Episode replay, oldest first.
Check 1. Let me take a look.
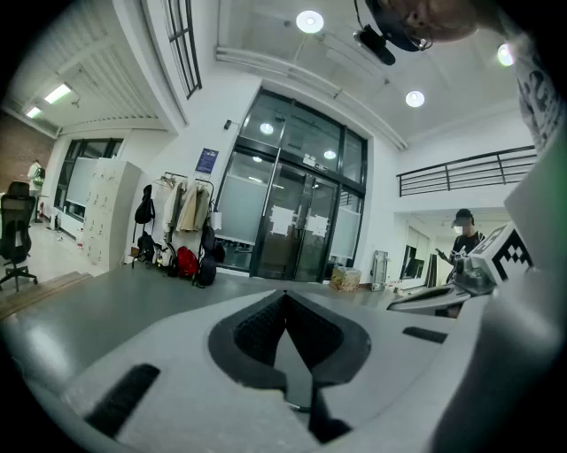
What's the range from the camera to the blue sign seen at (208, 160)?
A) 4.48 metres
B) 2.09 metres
B) 2.09 metres
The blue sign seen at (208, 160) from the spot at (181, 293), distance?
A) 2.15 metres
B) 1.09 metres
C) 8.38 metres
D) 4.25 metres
A) 2.15 metres
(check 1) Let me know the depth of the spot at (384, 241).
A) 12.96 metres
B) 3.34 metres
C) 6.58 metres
B) 3.34 metres
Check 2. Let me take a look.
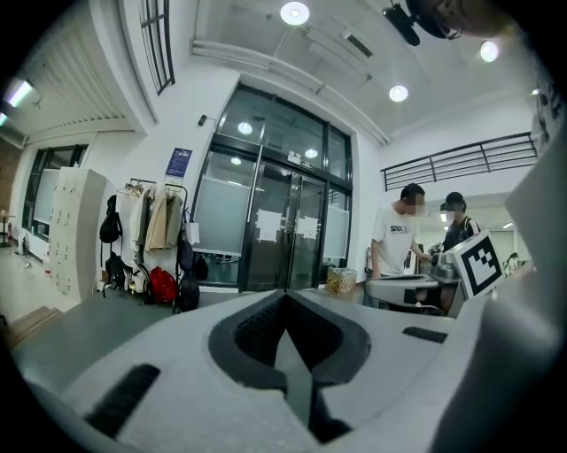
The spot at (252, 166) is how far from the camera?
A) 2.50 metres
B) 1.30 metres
A) 2.50 metres
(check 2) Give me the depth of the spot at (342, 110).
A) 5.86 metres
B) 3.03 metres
B) 3.03 metres
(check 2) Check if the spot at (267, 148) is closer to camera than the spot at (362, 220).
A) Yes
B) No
A) Yes
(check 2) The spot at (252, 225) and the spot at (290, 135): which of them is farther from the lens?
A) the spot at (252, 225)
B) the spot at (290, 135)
B) the spot at (290, 135)
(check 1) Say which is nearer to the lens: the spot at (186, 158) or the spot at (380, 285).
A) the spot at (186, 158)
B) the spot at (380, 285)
A) the spot at (186, 158)
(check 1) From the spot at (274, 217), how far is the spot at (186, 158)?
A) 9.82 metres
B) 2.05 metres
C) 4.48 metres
B) 2.05 metres
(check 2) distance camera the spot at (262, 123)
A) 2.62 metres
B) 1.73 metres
A) 2.62 metres
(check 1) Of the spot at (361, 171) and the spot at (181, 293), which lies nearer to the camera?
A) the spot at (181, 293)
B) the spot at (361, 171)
A) the spot at (181, 293)
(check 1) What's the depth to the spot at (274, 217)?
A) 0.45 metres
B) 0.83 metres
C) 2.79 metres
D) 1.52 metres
C) 2.79 metres
